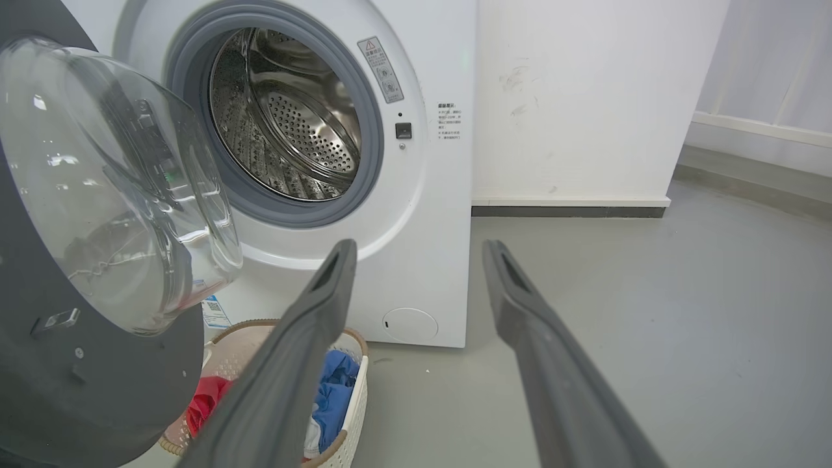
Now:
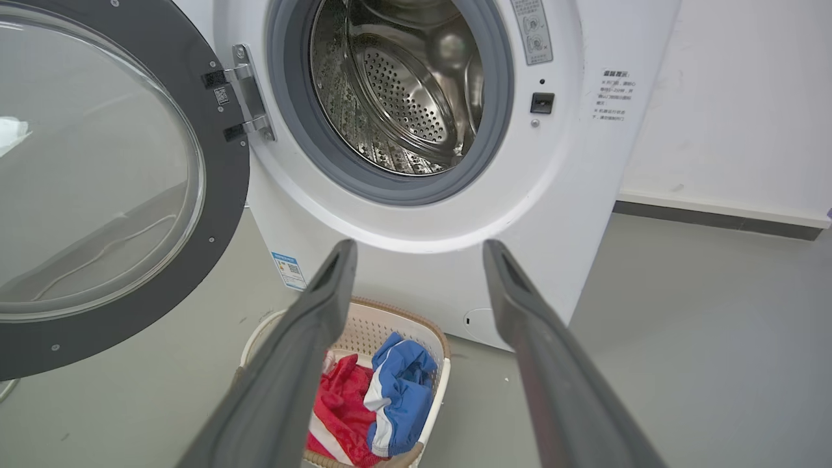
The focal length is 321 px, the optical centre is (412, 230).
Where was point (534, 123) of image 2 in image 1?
[401, 146]
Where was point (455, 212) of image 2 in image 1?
[356, 226]
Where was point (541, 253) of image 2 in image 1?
[430, 250]
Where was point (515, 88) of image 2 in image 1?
[382, 121]
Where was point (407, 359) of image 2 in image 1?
[331, 366]
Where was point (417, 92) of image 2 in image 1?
[322, 129]
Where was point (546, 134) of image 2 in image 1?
[412, 154]
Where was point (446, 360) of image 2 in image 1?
[363, 358]
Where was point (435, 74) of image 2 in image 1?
[335, 112]
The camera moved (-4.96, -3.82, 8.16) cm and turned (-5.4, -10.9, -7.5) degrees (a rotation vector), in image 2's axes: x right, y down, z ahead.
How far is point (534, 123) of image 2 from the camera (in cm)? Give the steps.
Match in image 1: (401, 146)
Lens distortion: small
With the camera's turn undone = (401, 146) rotated by (5.4, 10.9, 7.5) degrees = (477, 115)
Shift in x = 477 − 534 = -57 px
Pixels from centre = 477 − 412 = 65 px
Depth = (focal length × move right − pixels from centre × move ahead) / shift = (321 × (-4.96) − 65 × 8.16) / (-57) = (-1592.16 − 530.4) / (-57) = -2122.56 / (-57) = 37.2 cm
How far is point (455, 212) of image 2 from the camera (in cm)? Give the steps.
Match in image 1: (356, 226)
Lens distortion: small
With the camera's turn undone = (356, 226) rotated by (5.4, 10.9, 7.5) degrees = (420, 193)
Shift in x = 420 − 455 = -35 px
Pixels from centre = 420 − 412 = 8 px
Depth = (focal length × move right − pixels from centre × move ahead) / shift = (321 × (-4.96) − 8 × 8.16) / (-35) = (-1592.16 − 65.28) / (-35) = -1657.44 / (-35) = 47.4 cm
